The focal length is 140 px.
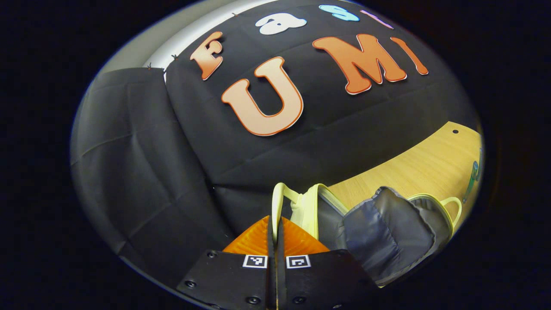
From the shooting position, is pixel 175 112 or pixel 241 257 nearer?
pixel 241 257

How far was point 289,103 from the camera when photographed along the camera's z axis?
1.654ft

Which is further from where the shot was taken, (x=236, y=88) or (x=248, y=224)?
(x=248, y=224)

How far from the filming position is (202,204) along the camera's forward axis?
60.8cm

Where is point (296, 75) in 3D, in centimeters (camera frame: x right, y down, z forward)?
(8.5, -37.1, 44.7)

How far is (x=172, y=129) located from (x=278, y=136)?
58.4 centimetres

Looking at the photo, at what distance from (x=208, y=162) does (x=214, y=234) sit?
444mm

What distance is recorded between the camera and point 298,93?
1.561 ft

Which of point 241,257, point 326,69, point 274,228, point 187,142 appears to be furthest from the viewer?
point 187,142

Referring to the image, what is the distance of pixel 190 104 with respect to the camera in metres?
0.59

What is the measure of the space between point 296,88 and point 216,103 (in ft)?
1.25

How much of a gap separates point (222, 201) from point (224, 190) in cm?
8.0

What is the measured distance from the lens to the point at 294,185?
0.70m

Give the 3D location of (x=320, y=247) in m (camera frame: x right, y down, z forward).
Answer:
(0.034, 0.076, 0.079)

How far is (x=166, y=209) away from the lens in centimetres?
44.6

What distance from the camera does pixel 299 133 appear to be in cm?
56.6

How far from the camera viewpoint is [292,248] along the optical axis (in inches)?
3.19

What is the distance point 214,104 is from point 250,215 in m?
0.71

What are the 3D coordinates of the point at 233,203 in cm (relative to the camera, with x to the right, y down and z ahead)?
(-23.8, 28.8, 72.4)

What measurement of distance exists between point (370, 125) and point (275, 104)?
0.42 m

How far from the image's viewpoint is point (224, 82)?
514 millimetres

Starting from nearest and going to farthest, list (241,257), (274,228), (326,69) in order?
1. (241,257)
2. (274,228)
3. (326,69)

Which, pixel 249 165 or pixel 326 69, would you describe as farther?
pixel 249 165
